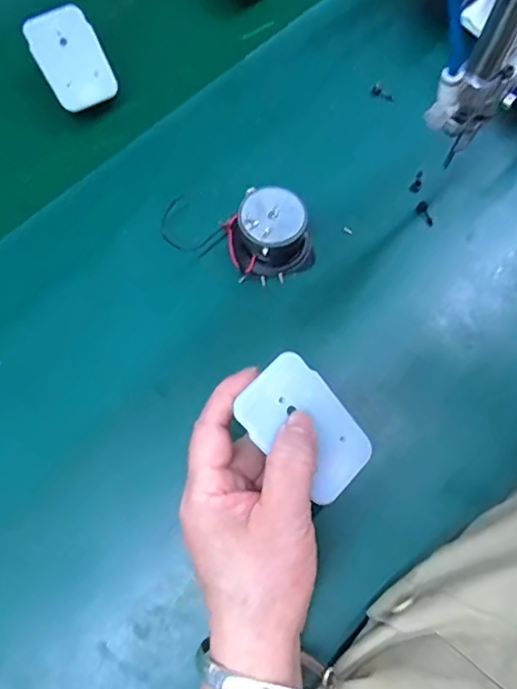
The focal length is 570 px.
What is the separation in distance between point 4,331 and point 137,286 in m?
0.090

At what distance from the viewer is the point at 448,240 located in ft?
1.295

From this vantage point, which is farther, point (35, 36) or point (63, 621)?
point (35, 36)

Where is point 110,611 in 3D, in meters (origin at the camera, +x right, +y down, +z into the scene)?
(-0.083, 0.151, 0.321)

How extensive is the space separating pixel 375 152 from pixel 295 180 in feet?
0.208

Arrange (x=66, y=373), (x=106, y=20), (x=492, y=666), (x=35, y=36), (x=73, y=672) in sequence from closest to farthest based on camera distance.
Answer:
1. (x=492, y=666)
2. (x=73, y=672)
3. (x=66, y=373)
4. (x=35, y=36)
5. (x=106, y=20)

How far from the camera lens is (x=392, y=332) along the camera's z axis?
37.9 centimetres

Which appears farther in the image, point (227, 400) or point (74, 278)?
point (74, 278)

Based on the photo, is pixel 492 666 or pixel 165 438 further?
pixel 165 438

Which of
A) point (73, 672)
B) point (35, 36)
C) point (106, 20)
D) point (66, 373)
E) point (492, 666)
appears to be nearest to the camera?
point (492, 666)

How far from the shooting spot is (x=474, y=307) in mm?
380

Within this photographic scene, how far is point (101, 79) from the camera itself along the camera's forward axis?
1.365 feet

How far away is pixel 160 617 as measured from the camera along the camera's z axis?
319 mm

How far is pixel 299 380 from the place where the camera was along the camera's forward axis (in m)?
0.279

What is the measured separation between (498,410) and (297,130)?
9.80 inches

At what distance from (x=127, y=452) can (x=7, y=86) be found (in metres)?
0.319

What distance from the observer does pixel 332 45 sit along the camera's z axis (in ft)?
1.456

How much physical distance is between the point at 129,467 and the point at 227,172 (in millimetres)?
222

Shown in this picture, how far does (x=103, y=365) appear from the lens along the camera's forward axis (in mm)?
367

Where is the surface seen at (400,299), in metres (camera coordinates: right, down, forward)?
(0.096, -0.030, 0.384)

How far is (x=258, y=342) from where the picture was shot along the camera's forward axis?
0.374 meters

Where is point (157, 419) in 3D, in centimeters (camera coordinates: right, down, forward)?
(-6.3, 4.7, 35.9)

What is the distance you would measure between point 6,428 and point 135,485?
3.45 inches
